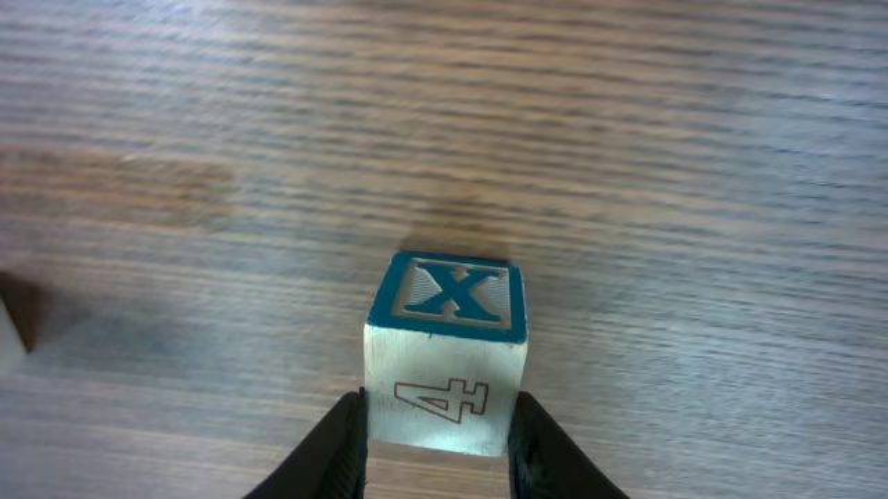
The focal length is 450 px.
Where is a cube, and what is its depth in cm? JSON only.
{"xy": [446, 327], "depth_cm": 8.3}
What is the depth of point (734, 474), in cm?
13.6
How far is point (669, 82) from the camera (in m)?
0.086
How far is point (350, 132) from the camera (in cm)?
9.4
